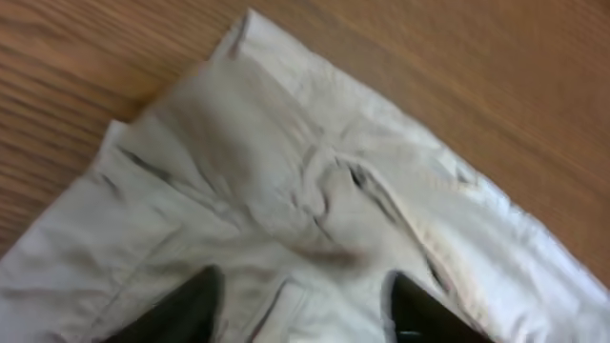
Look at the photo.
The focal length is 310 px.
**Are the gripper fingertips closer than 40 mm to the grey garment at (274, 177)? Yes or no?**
No

